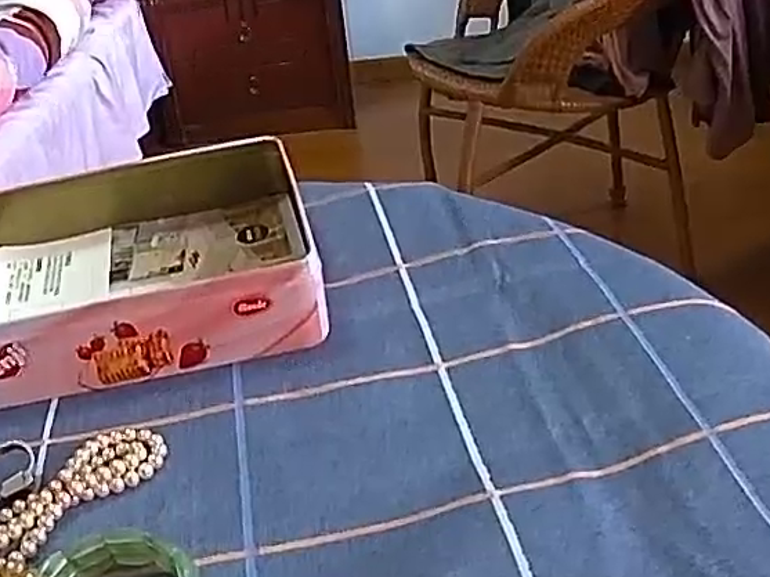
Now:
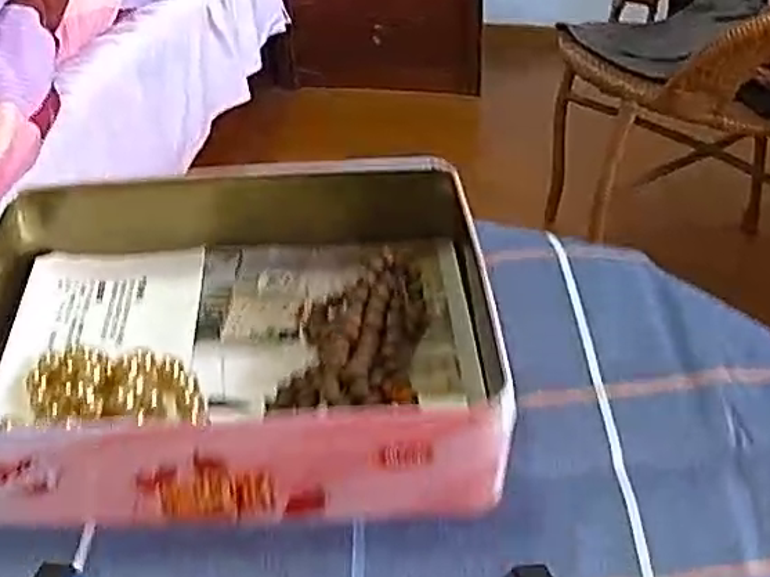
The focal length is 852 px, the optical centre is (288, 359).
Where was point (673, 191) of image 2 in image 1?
[541, 182]
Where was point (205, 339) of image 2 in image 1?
[117, 281]
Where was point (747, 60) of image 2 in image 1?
[572, 46]
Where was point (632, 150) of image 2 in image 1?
[484, 146]
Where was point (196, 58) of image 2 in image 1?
[90, 125]
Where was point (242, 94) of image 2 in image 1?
[135, 156]
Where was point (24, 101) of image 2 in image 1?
out of view
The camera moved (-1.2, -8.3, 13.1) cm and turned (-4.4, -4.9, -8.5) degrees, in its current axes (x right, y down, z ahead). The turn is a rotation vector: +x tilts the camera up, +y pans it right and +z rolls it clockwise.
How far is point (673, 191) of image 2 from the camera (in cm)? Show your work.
Match in image 1: (541, 182)
Lens distortion: too large to triangulate
Depth ~ 159.0 cm
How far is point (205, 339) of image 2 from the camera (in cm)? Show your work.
Match in image 1: (117, 281)
Lens distortion: small
With the camera's turn undone = (117, 281) rotated by (4.4, 4.9, 8.5) degrees = (208, 197)
Parallax in y = 197 - 339 = -142 px
Pixels from centre = 197 - 359 = -162 px
Depth = (focal length * move down - pixels from centre * move ahead) / parallax = (852 * (-8.3) - (-162) * 13.1) / (-142) = (-7071.6 - (-2122.2)) / (-142) = -4949.4 / (-142) = 34.9 cm
